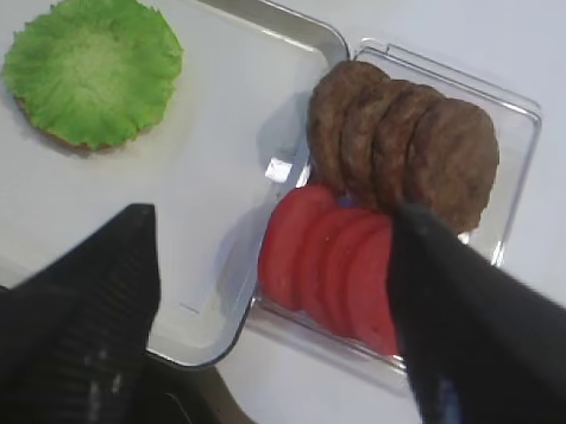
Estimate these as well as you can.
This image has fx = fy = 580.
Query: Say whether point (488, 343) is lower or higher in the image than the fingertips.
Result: lower
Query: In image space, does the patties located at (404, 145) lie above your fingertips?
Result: yes
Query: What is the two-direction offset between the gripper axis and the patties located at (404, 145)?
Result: right by 82 millimeters, then down by 76 millimeters
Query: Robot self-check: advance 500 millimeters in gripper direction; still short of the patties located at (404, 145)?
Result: no
